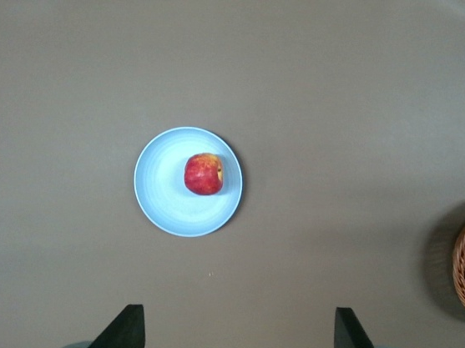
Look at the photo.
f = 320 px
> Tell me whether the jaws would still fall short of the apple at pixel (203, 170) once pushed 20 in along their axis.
no
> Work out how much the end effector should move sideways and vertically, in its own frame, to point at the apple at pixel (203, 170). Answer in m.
0.085 m left and 0.084 m up
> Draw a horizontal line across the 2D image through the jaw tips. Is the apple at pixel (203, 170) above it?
yes
